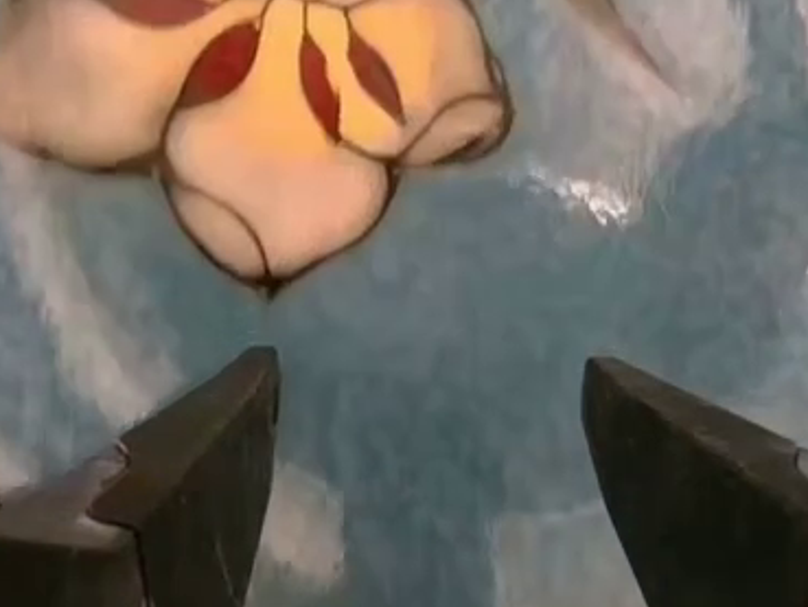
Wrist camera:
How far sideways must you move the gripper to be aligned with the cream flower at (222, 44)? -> Left: 4 cm.
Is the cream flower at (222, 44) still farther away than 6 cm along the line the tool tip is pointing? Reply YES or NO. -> NO.
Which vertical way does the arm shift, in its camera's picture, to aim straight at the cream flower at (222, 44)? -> Up.
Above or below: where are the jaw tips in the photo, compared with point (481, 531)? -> Above.
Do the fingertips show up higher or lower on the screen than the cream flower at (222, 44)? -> Lower.
